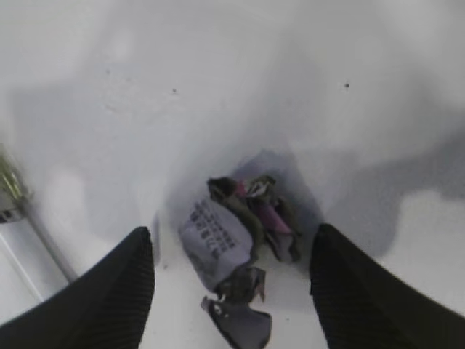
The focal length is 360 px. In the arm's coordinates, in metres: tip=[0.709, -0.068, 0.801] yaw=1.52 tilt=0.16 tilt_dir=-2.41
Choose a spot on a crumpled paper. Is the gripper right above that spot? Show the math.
Crumpled paper: pixel (233, 241)
Going straight down, the gripper lands at: (230, 235)
Gap right in the picture ≈ 0.003 m
Gap up in the picture ≈ 0.010 m
Picture right, in the arm's axes = (cos(yaw), sin(yaw)) = (cos(1.52), sin(1.52)) = (0.051, 0.999)
Picture up, in the arm's axes = (-sin(yaw), cos(yaw)) = (-0.999, 0.051)
Move = gap right * picture right + gap up * picture up = 0.003 * (0.051, 0.999) + 0.010 * (-0.999, 0.051) = (-0.010, 0.004) m
Target = tip + move = (0.709, -0.068) + (-0.010, 0.004) = (0.699, -0.064) m
Length of the move = sqrt((-0.010)^2 + 0.004^2) = 0.011 m
Lined up (within 0.02 m)? 0.011 < 0.02, so yes
